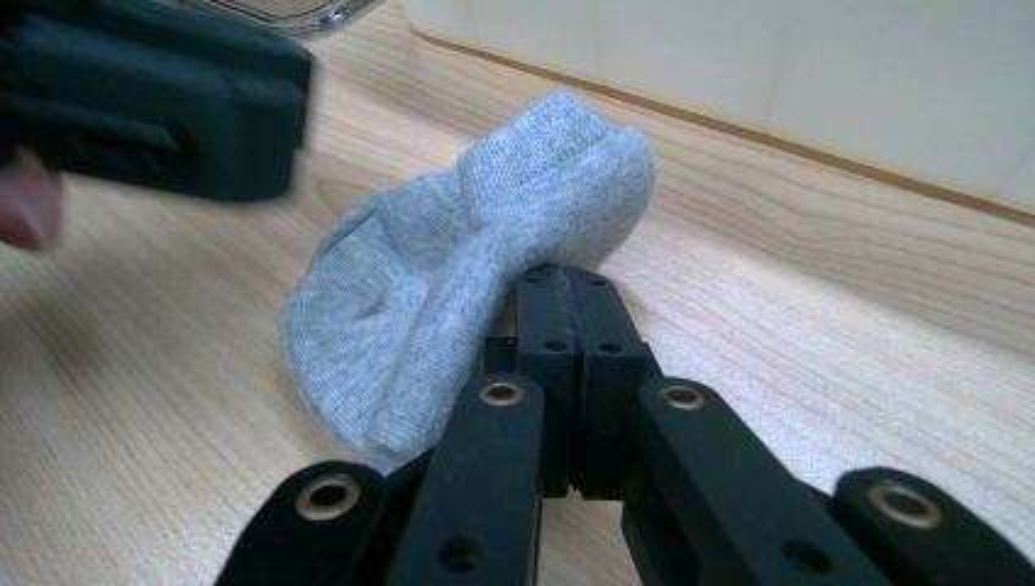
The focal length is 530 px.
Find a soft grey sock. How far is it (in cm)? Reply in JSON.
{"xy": [538, 201], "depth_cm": 9.1}
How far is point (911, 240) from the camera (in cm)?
13.4
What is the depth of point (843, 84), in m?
0.13
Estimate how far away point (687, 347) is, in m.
0.13
